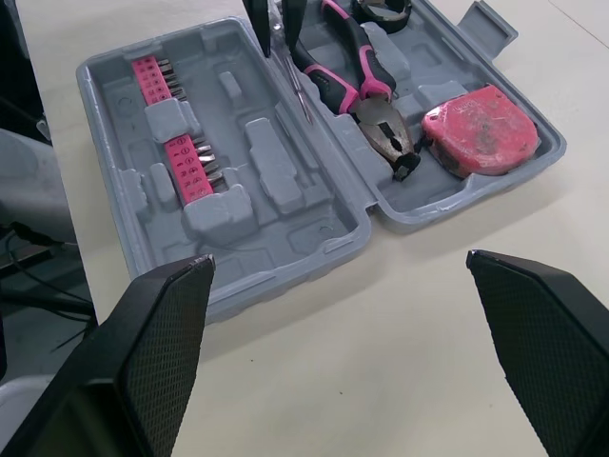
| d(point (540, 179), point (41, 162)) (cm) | 43.1 |
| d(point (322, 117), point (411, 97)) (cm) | 6.2 |
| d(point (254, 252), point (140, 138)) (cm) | 10.9 |
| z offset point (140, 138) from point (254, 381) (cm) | 5.5 |
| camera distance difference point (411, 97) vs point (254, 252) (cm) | 4.4 |
